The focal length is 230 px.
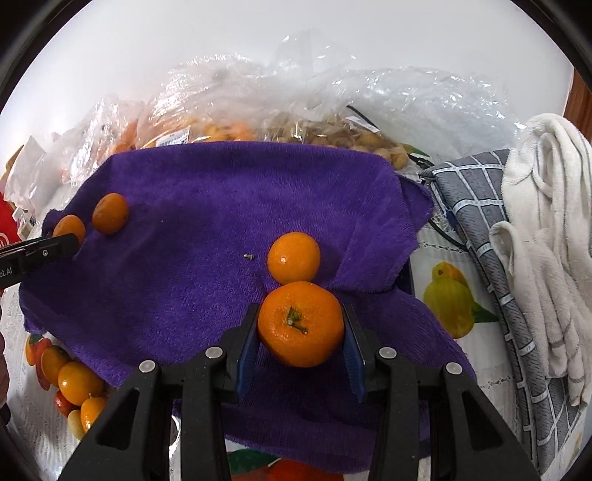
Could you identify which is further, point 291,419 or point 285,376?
point 285,376

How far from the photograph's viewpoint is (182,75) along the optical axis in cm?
19.7

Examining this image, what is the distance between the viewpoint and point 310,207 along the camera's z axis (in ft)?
0.604

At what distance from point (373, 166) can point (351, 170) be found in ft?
0.063

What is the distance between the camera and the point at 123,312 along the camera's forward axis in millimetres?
123

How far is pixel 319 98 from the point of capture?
197 millimetres

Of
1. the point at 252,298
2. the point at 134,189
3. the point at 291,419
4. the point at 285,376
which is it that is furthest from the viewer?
the point at 134,189

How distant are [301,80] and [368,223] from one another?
0.177m

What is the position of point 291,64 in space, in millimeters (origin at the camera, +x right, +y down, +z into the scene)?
(-9, -202, 183)

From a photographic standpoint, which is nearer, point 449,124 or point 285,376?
point 285,376

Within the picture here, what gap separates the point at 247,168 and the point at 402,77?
0.168 m

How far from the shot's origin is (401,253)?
0.396 ft

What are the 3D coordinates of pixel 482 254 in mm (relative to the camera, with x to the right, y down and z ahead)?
(140, 2, 134)

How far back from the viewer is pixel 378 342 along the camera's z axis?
0.084 metres

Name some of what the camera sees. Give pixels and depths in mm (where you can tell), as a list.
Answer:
- purple towel (192, 207): 183 mm
- stemmed tangerine (300, 324): 92 mm
- white towel (547, 207)
- grey checked cloth (477, 207): 151 mm
- small tangerine (293, 256): 126 mm

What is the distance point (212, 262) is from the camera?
150 millimetres

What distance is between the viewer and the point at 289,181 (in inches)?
7.77

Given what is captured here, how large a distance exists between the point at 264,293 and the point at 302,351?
5.6 cm
